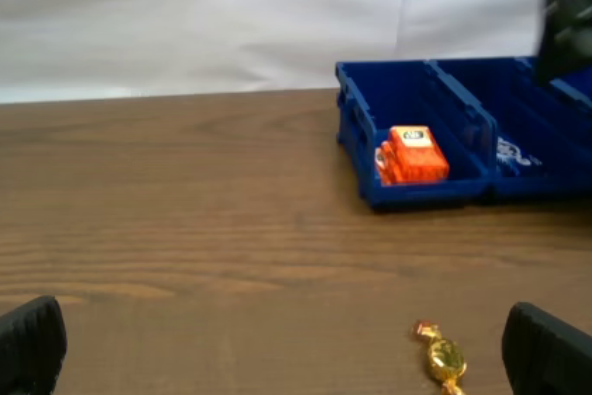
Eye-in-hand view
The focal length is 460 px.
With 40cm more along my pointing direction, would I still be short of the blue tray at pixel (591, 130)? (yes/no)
No
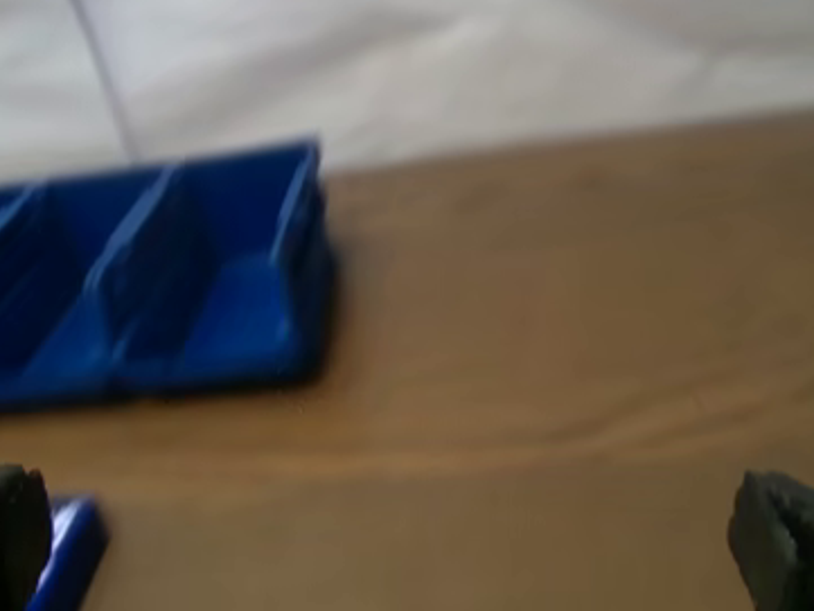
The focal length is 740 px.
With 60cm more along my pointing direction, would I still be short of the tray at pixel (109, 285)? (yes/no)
No
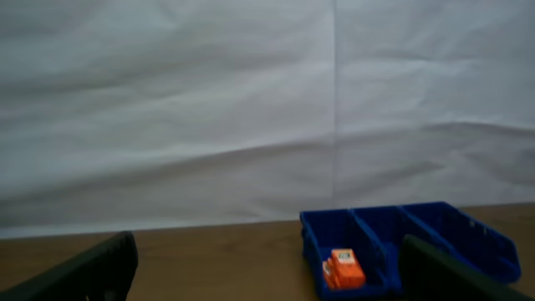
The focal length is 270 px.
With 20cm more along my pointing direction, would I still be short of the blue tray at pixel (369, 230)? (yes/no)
Yes
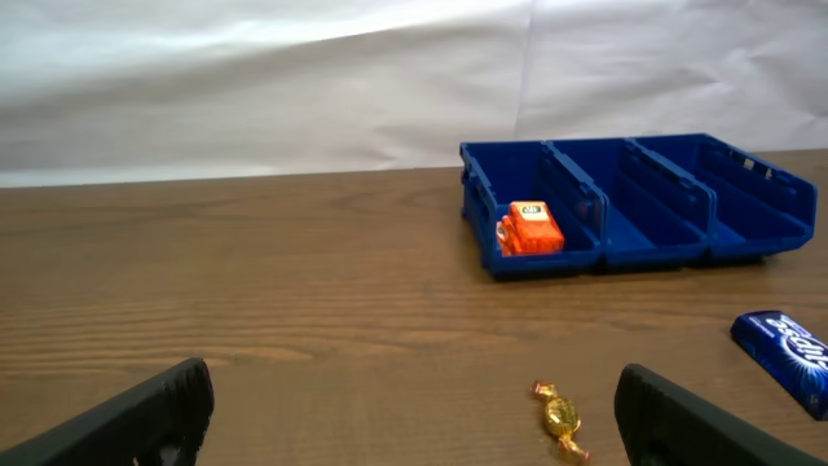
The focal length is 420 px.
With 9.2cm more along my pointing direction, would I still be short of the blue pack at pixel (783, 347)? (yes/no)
Yes
